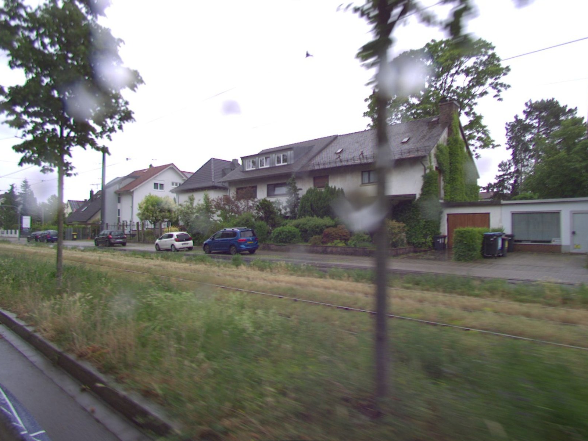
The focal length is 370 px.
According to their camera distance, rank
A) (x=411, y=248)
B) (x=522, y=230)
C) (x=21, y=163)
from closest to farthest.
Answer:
(x=21, y=163) → (x=522, y=230) → (x=411, y=248)

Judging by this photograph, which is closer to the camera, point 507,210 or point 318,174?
point 507,210

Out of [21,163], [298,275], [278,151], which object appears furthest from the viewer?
[278,151]

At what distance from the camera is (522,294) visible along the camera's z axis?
854cm

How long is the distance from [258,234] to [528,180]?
1594 inches

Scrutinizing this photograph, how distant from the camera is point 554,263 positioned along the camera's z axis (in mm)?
16672

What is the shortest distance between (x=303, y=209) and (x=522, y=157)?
1777 inches

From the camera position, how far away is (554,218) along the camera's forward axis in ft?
68.6

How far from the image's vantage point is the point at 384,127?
2623 mm

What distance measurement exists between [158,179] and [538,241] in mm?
48486

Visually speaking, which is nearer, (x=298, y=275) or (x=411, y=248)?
(x=298, y=275)

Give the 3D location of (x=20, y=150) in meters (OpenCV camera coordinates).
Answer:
(-5.69, -1.42, 7.69)

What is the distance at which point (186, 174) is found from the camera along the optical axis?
64.3 meters

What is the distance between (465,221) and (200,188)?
31.6m

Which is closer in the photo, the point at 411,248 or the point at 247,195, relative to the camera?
the point at 411,248

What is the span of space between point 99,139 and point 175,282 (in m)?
4.92

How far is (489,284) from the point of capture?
946cm

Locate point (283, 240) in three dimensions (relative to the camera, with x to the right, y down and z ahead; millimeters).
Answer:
(-738, 1383, 26171)

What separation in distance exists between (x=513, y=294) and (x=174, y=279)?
10.0 m

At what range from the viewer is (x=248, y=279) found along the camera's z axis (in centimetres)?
1190

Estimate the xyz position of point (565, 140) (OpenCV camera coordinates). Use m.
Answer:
(31.62, -9.02, 42.29)

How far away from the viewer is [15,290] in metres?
8.09

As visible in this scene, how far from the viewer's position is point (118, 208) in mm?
54136
